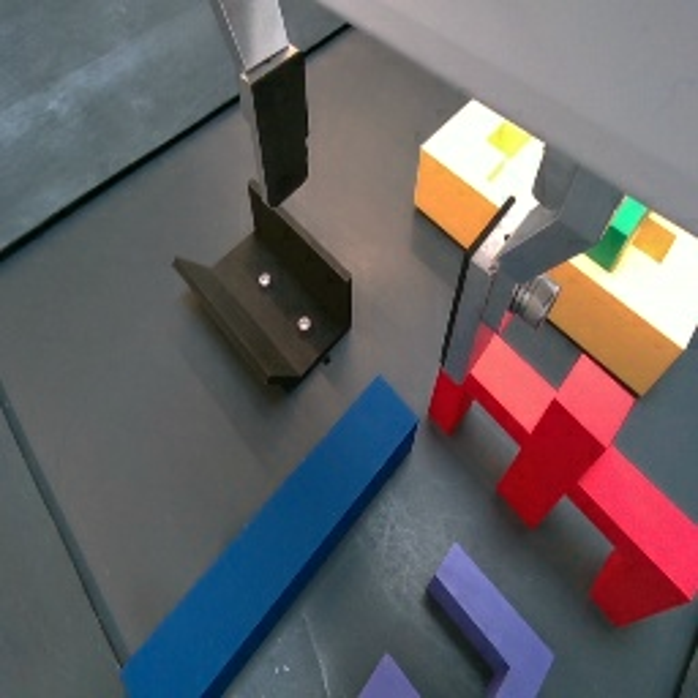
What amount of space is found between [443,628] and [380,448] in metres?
0.091

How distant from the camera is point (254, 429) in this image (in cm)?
31.7

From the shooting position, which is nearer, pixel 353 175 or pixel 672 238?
pixel 672 238

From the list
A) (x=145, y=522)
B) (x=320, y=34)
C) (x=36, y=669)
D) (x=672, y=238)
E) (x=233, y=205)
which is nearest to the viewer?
(x=36, y=669)

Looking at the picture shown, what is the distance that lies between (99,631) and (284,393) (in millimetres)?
162

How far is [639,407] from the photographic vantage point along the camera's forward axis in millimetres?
326

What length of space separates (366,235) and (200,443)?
205 mm

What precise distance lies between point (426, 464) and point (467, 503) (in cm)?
3.4

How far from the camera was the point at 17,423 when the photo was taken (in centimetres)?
31.8

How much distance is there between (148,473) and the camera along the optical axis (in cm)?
30.2

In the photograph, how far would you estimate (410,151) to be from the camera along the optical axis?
45.6 cm

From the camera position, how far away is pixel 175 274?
0.381 metres

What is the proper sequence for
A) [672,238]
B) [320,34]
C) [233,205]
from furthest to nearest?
[320,34]
[233,205]
[672,238]

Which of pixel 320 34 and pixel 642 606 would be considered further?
pixel 320 34

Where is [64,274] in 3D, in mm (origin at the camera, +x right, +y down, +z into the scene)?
(-251, -51, 382)

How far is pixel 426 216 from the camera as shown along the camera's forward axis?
0.414m

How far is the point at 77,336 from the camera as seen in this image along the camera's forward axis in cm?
35.2

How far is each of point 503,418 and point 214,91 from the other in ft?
1.348

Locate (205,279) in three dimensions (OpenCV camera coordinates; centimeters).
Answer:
(-11.1, -4.3, 35.0)

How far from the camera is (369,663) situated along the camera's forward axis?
0.829 ft

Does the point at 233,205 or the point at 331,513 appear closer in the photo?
the point at 331,513

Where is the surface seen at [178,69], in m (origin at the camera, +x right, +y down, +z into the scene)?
(-0.176, -0.227, 0.458)

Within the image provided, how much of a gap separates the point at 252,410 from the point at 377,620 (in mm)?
142
